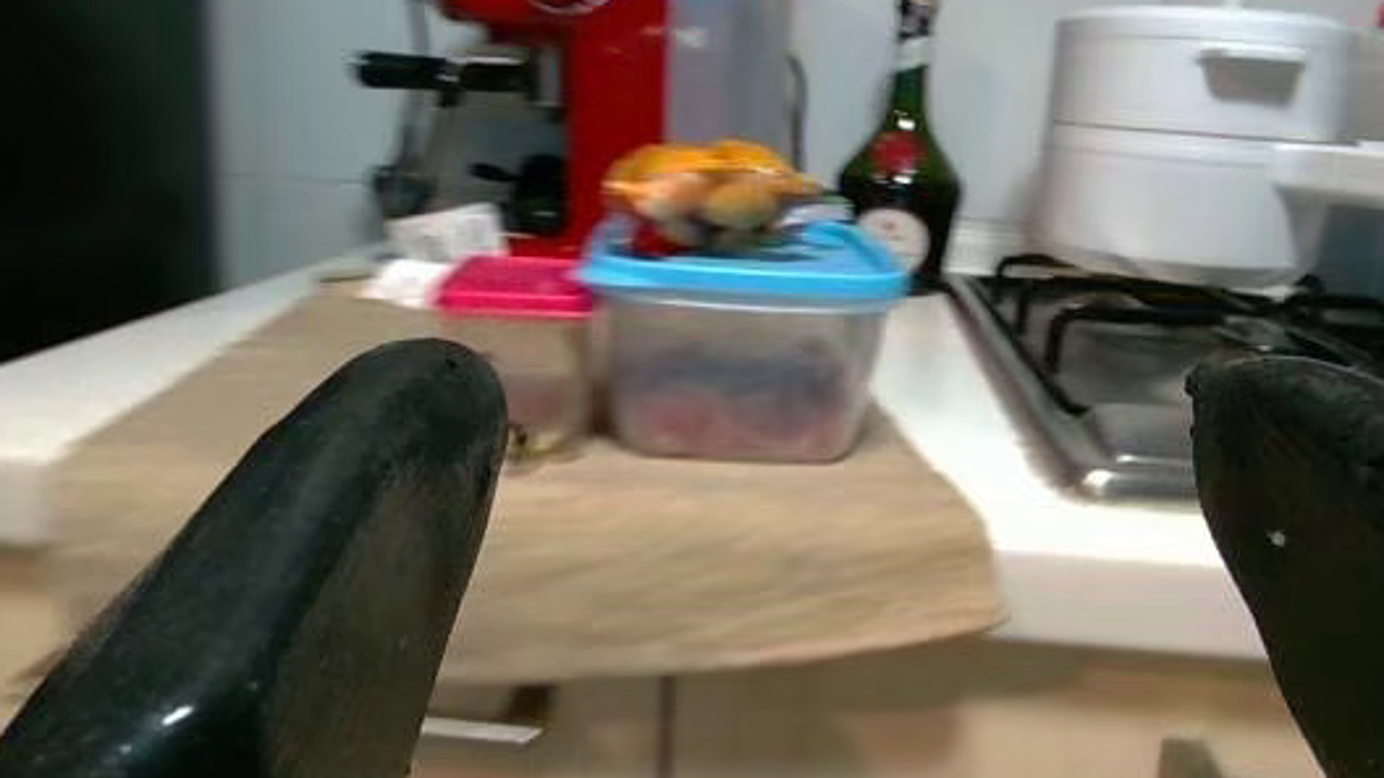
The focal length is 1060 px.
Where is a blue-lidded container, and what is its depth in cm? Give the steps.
Location: (743, 336)
Endpoints: (609, 343), (879, 343)
Span in pixels = 879 − 609 = 270 px
True span ≈ 10.4 cm
Distance from the camera = focal length × true span / span in pixels = 1060 × 10.4 / 270 = 40.8 cm
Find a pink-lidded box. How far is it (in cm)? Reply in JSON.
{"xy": [512, 299], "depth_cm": 39.0}
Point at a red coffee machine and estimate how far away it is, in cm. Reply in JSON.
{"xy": [588, 40], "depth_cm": 68.1}
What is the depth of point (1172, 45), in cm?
64.9
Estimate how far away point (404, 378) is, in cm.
8.4
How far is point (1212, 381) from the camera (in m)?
0.100
